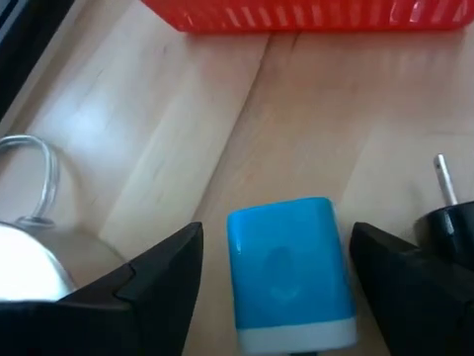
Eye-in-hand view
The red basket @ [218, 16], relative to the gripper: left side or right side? left
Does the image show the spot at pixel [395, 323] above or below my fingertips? below
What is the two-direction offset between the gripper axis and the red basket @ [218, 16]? left: 2.4 centimetres / up: 7.5 centimetres
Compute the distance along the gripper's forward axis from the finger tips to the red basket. approx. 5.3 centimetres
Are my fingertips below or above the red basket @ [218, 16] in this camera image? below
